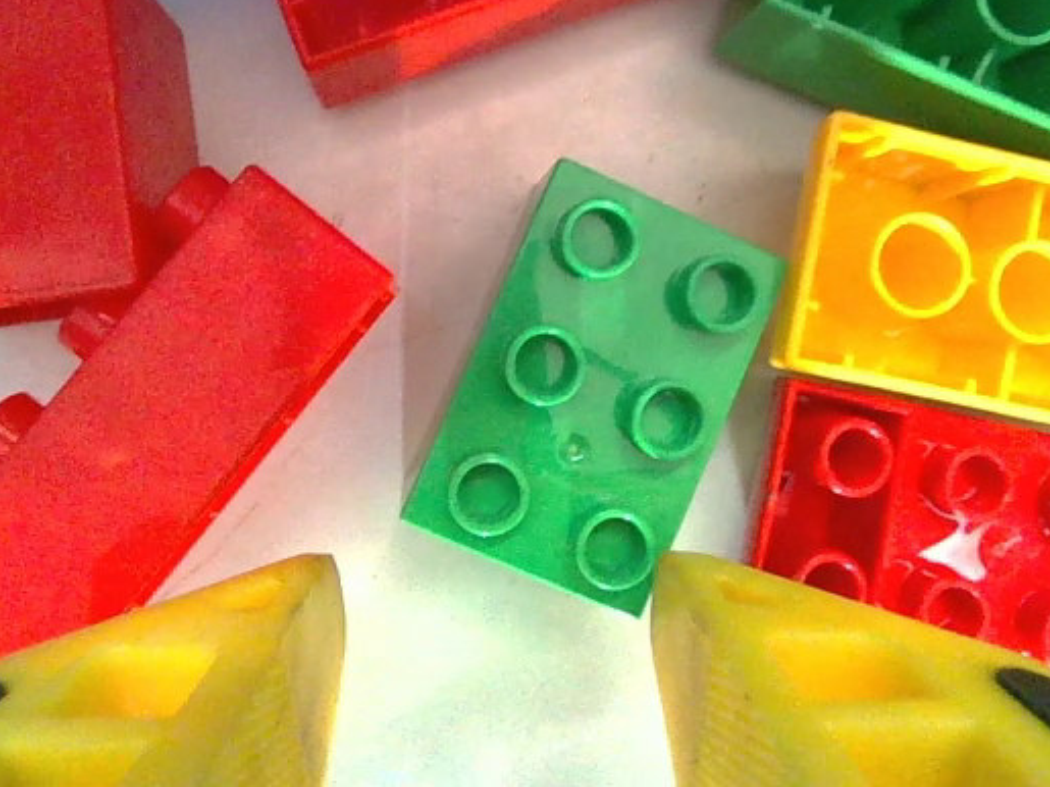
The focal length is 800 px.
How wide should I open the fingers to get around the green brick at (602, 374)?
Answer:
3.0 cm
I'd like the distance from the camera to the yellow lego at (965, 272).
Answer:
9.7 cm
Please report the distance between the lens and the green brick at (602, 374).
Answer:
9.3 cm
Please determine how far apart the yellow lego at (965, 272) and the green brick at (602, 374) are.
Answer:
4.7 cm
